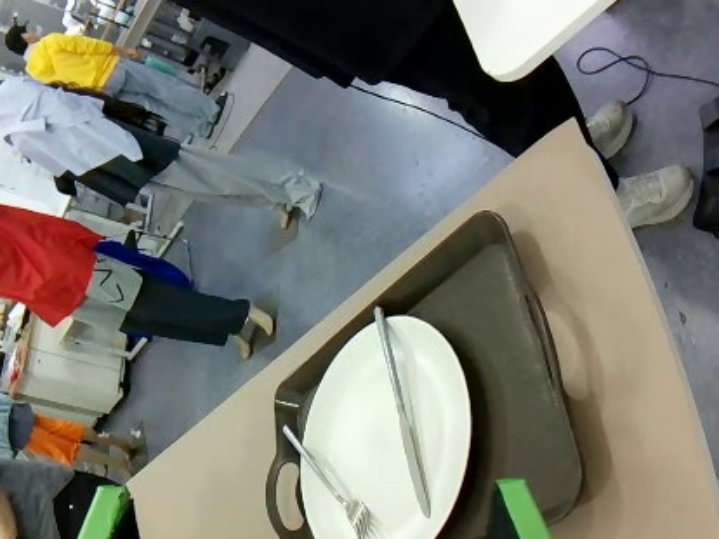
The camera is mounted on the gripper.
Input: distance from the point at x=402, y=145 to the point at x=325, y=183 (cm)? No need to be exact. Number only.
Output: 52
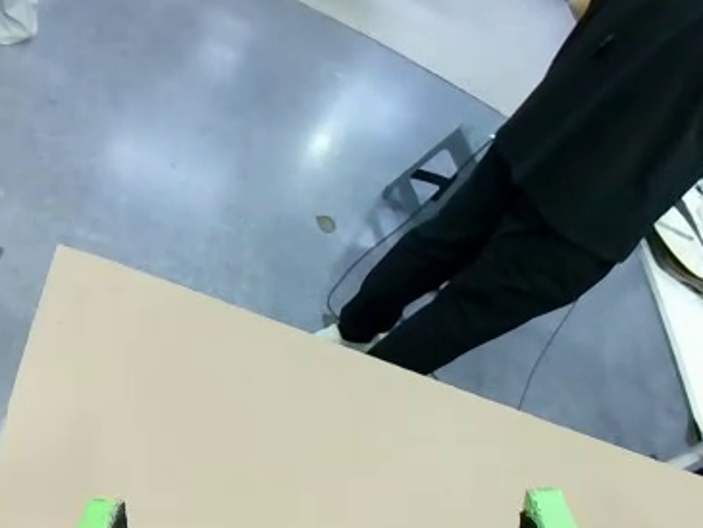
Input: distance from the point at x=35, y=70 to the point at x=590, y=428 (cm)? No need to be exact. Number only.
Output: 228
